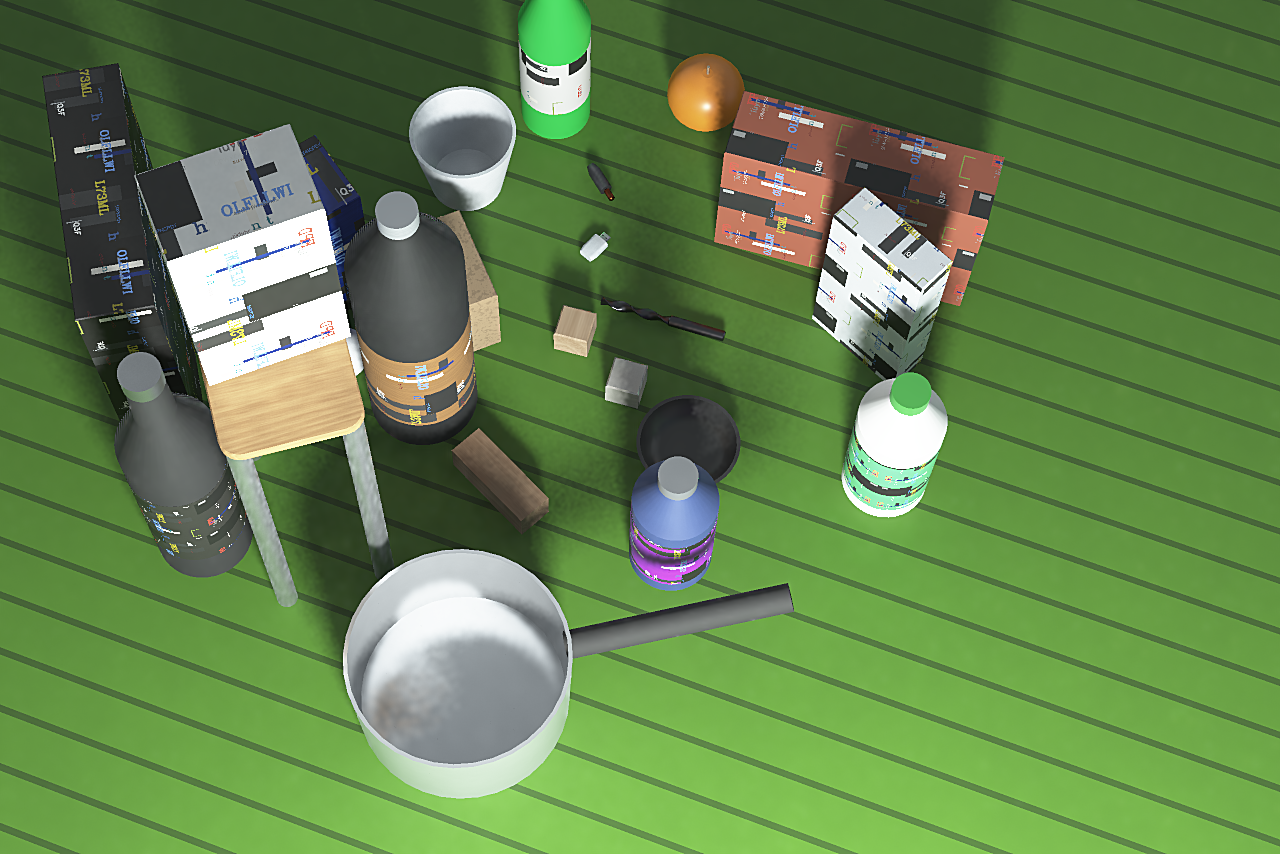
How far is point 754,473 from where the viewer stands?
6.098ft

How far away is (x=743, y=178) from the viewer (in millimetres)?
1837

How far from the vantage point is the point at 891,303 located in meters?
1.785

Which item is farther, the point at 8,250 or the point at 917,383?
the point at 8,250

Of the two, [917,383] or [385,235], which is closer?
[385,235]

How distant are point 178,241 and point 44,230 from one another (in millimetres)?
604

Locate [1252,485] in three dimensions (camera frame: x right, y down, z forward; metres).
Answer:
(0.501, 0.048, 1.865)

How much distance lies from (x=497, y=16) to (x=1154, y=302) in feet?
2.060

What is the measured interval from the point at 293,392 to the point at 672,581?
398mm

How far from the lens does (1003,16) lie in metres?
2.046

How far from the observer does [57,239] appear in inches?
75.99

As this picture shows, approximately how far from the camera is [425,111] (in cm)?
190.8

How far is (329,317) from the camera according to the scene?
1.511m

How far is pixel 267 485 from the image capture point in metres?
1.844

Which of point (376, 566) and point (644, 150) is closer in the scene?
point (376, 566)

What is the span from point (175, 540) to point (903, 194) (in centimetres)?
62.6

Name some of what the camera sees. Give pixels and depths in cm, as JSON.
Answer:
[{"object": "box", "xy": [880, 286], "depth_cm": 177.9}]

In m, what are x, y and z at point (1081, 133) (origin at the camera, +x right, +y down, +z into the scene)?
(0.387, -0.257, 1.998)
